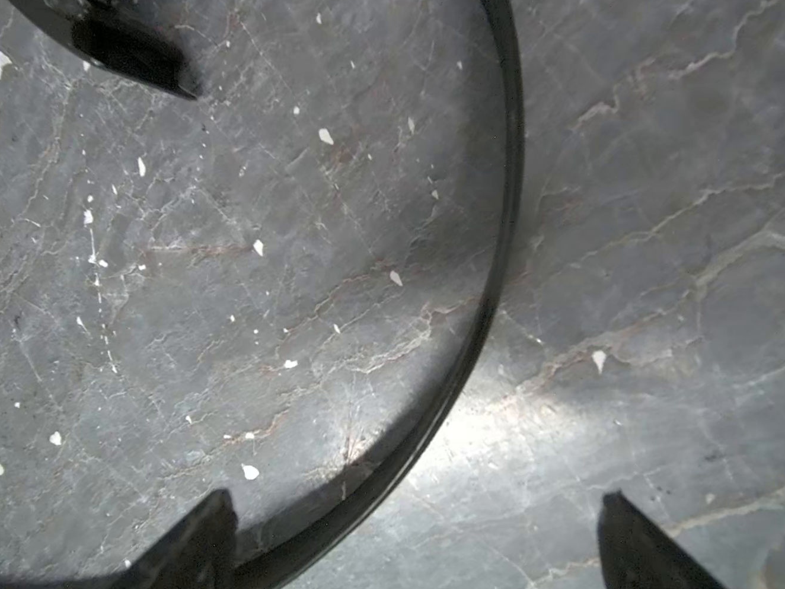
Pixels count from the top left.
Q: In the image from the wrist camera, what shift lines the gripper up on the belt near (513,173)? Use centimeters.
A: 3.0 to the right, then 5.7 up
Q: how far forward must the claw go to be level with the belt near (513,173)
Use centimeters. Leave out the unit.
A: 7.9
